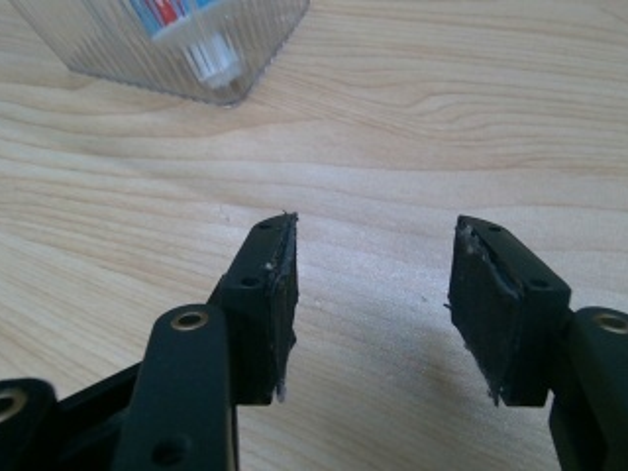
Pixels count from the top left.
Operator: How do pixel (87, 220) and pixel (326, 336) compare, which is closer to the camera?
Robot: Pixel (326, 336)
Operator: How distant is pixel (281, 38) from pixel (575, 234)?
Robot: 5.8 inches
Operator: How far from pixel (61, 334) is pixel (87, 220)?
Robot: 1.7 inches
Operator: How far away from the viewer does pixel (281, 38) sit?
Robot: 7.7 inches
